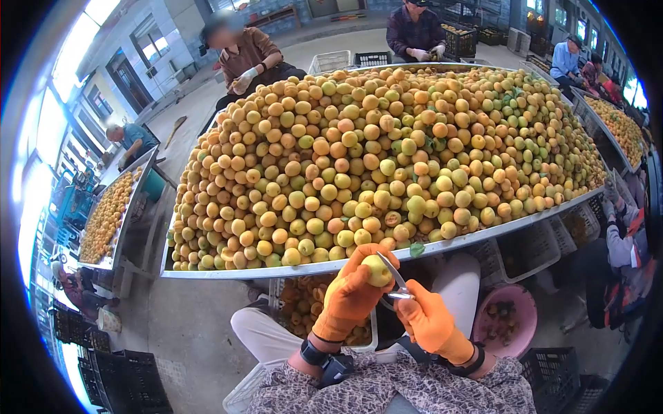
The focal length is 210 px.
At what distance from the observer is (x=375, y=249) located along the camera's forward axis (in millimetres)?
294

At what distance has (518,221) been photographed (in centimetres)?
41.8

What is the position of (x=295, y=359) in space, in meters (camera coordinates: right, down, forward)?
(-0.075, 0.263, 0.287)

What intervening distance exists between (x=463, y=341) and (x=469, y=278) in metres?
0.293

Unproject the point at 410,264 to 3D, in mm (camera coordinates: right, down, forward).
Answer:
(274, 223, 771)

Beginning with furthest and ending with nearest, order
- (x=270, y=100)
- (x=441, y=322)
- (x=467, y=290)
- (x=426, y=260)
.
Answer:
(x=426, y=260) > (x=270, y=100) > (x=467, y=290) > (x=441, y=322)

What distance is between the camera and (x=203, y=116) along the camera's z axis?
1975mm

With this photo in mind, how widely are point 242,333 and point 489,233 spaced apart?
0.690m

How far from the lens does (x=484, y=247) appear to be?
2.206 feet

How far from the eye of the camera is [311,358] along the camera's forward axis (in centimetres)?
27.6

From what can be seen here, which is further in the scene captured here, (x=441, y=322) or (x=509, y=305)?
(x=509, y=305)

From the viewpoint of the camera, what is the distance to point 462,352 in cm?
20.4

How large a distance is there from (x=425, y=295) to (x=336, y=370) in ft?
0.573

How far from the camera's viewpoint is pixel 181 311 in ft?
2.829

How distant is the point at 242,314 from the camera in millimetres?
475

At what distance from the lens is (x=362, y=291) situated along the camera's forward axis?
11.27 inches

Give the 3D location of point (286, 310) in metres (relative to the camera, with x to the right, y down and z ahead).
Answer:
(-0.188, 0.364, 0.666)

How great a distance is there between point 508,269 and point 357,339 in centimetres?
73.9

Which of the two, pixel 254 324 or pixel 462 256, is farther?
pixel 462 256

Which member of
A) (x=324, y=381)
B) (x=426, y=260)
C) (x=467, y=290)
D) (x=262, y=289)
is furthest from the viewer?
(x=262, y=289)

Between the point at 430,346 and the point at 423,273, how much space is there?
56.8cm

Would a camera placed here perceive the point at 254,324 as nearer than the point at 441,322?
No

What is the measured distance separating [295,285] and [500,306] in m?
0.877
